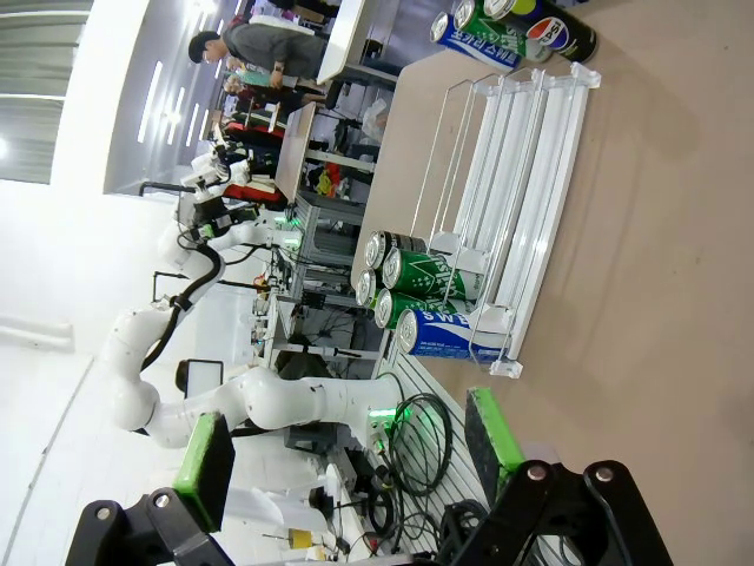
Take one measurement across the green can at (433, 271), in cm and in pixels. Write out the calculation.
Actual size ≈ 5.1 cm
Edge pixels: (429, 296), (436, 256)
Apparent size = √((436 - 429)² + (296 - 256)²) = 41 px
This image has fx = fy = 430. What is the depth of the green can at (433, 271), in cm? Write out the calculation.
Distance from the camera = focal length × actual size / apparent size = 430 × 5.1 / 41 = 53.5 cm
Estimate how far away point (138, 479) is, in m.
2.63
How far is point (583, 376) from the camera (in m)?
0.40
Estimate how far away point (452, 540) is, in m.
0.72
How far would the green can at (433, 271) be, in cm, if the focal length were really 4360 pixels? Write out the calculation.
Distance from the camera = focal length × actual size / apparent size = 4360 × 5.1 / 41 = 542.3 cm
